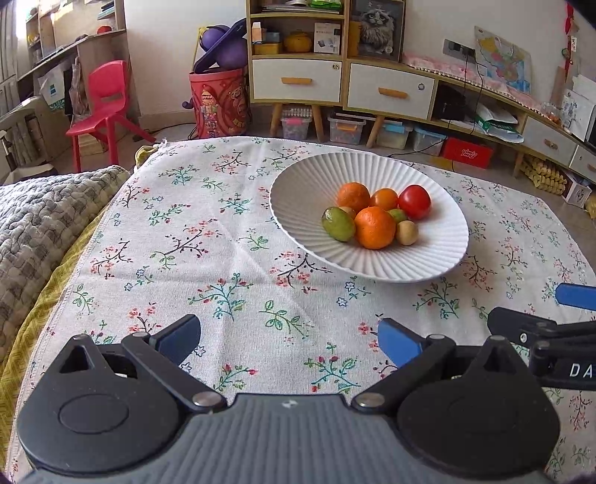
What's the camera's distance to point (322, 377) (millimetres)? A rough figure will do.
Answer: 189 millimetres
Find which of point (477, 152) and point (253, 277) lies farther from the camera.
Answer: point (477, 152)
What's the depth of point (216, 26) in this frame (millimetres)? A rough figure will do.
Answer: 865 millimetres
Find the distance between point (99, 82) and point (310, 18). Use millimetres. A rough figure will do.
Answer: 1039 millimetres
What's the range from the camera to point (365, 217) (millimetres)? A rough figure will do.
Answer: 254 millimetres
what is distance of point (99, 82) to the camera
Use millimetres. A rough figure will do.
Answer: 929 millimetres
